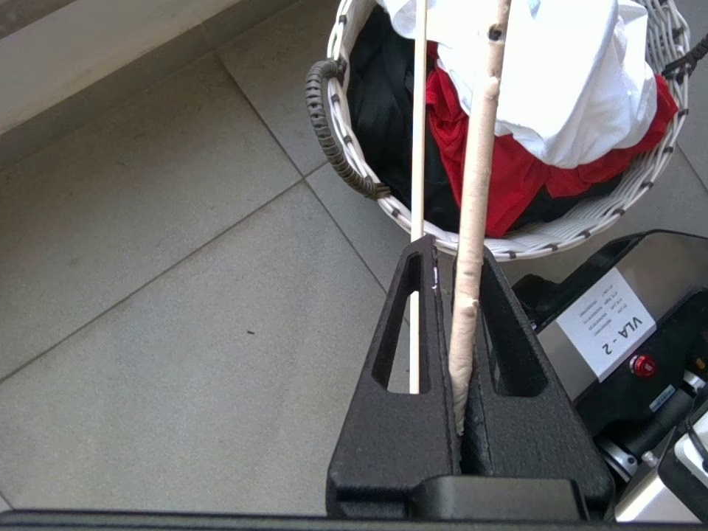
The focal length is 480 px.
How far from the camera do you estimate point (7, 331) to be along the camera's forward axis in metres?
0.715

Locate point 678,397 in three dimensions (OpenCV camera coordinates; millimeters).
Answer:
(396, 162, 548)

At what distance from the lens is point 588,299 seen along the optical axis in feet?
1.750

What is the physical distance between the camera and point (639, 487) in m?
0.357

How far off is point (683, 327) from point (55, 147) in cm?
87.2

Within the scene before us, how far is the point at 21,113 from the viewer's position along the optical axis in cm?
63.6

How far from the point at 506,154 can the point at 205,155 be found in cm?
47.3

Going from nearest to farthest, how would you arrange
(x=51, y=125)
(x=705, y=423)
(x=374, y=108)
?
(x=705, y=423), (x=374, y=108), (x=51, y=125)

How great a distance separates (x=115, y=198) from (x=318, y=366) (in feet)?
1.265

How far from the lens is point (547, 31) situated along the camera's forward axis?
0.380 meters

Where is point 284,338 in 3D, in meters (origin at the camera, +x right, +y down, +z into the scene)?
(-0.106, 0.113, 0.754)

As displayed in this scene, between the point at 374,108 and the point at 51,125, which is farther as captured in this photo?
the point at 51,125

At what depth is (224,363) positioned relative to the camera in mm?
745

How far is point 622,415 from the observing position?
541 millimetres

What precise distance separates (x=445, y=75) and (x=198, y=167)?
1.438ft

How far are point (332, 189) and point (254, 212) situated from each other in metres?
0.125

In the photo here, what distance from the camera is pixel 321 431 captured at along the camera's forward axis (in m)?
0.757

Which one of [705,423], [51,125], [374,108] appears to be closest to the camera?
[705,423]

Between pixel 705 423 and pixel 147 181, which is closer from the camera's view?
pixel 705 423

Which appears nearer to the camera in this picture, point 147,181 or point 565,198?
point 565,198

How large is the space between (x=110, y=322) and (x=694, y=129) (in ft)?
3.397

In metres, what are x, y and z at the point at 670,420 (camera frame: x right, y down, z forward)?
(0.387, 0.191, 0.550)

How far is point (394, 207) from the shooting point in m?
0.438
